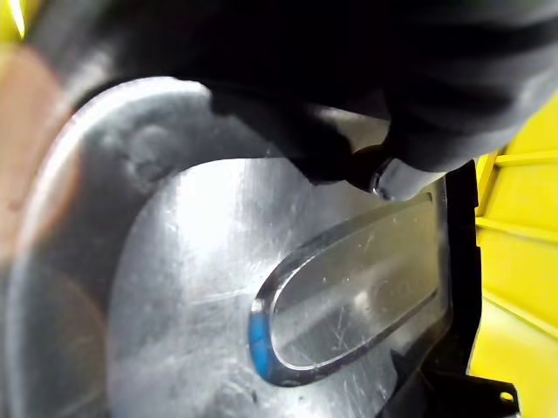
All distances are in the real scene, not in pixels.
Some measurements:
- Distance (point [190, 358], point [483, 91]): 9.1 cm
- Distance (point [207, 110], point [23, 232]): 4.7 cm
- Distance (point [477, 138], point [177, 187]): 7.3 cm
